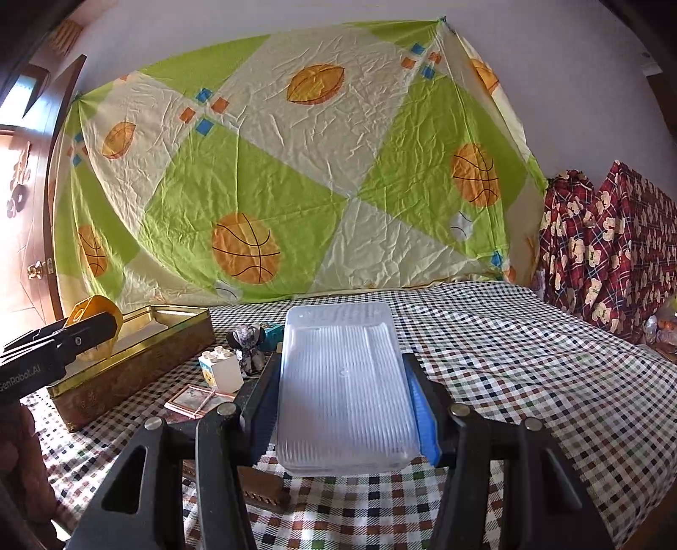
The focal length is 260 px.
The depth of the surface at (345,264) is 55.0 centimetres.
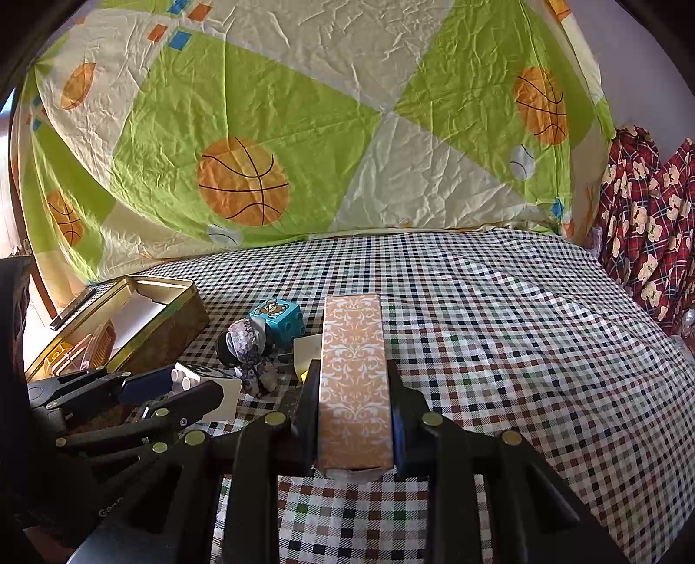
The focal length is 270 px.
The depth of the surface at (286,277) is 35.8 centimetres.
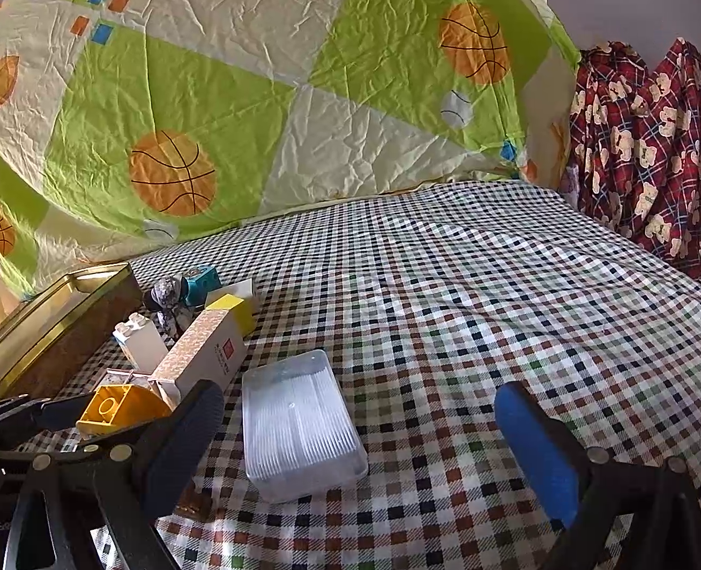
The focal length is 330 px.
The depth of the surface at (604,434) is 11.8 centimetres.
